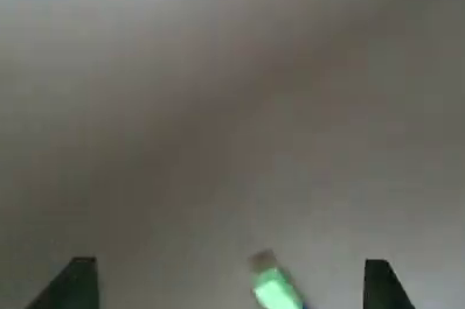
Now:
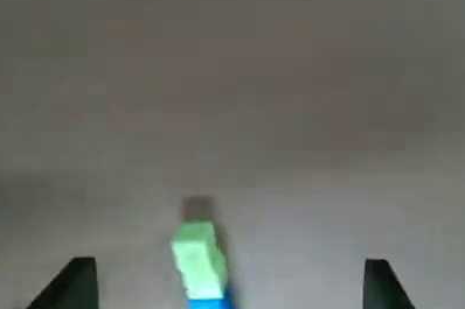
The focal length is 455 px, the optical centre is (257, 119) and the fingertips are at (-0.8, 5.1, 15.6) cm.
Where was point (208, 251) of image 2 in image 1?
[281, 287]
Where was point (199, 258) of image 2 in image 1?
[276, 294]
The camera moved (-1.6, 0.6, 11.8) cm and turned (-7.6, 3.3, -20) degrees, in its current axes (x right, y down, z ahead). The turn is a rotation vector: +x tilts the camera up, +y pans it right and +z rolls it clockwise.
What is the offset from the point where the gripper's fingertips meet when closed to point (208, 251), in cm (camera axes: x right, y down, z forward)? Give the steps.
In image 1: (281, 287)
Lens distortion: small
Corrected for the turn = (281, 287) rotated by (7.6, -3.3, 20) degrees = (208, 216)
Shift in y = 216 − 251 = -35 px
Pixels from centre = 216 − 119 = 97 px
Depth = (focal length × move down − pixels from centre × move ahead) / shift = (455 × 0.6 − 97 × 11.8) / (-35) = (273 − 1144.6) / (-35) = -871.6 / (-35) = 24.9 cm
Right of the camera = (x − centre x) × depth / focal length = (208 − 257) × 24.9 / 455 = -2.7 cm
Down from the camera = (y − centre y) × depth / focal length = (251 − 119) × 24.9 / 455 = 7.2 cm
Offset = (right, down, depth) − fingertips = (-2.7, 7.2, 24.9) − (-0.8, 5.1, 15.6) = (-1.9, 2.1, 9.3) cm
Would closing now pinch that exact spot? no
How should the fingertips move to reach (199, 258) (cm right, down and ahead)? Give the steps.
In image 1: (276, 294)
Lens distortion: small
Corrected for the turn = (276, 294) rotated by (7.6, -3.3, 20) degrees = (202, 221)
Shift in y = 221 − 258 = -37 px
Pixels from centre = 221 − 119 = 102 px
Depth = (focal length × move down − pixels from centre × move ahead) / shift = (455 × 0.6 − 102 × 11.8) / (-37) = (273 − 1203.6) / (-37) = -930.6 / (-37) = 25.2 cm
Right of the camera = (x − centre x) × depth / focal length = (199 − 257) × 25.2 / 455 = -3.2 cm
Down from the camera = (y − centre y) × depth / focal length = (258 − 119) × 25.2 / 455 = 7.7 cm
Offset = (right, down, depth) − fingertips = (-3.2, 7.7, 25.2) − (-0.8, 5.1, 15.6) = (-2.4, 2.6, 9.6) cm
Would closing now pinch that exact spot? no
